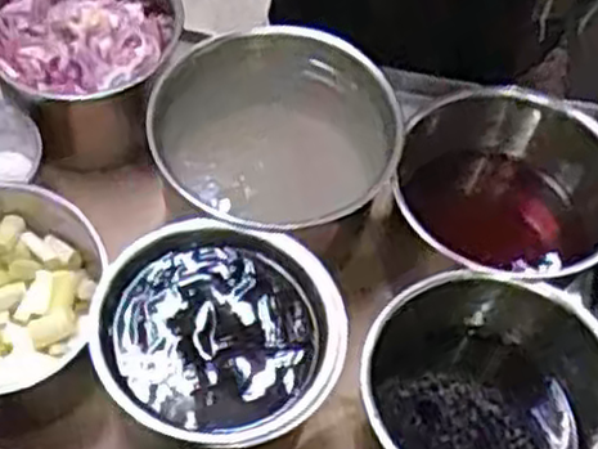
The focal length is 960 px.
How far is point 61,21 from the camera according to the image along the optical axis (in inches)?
29.48

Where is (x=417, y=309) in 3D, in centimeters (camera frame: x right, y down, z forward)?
(7.9, 5.9, 67.3)

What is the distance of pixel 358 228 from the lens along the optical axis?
0.761 meters

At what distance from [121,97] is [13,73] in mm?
87

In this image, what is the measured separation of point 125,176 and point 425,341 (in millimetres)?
276

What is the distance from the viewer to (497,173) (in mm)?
761

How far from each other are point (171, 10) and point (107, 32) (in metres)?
0.055

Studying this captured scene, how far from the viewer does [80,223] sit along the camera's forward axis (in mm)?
671

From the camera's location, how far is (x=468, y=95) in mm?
712

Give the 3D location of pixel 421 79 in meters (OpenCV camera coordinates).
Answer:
(0.102, -0.124, 0.858)

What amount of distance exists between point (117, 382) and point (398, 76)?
0.402 metres

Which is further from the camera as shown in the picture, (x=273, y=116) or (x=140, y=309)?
(x=273, y=116)

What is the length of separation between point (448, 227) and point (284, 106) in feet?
0.552

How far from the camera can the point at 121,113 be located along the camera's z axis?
2.347ft

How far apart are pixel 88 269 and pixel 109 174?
0.125 metres

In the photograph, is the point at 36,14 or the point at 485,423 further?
the point at 36,14

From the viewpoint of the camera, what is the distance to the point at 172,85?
67.7cm

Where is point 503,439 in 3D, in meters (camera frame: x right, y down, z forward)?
(0.131, 0.141, 0.647)

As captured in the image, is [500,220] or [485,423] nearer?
[485,423]

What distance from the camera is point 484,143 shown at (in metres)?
0.733

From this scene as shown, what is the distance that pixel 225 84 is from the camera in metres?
0.695
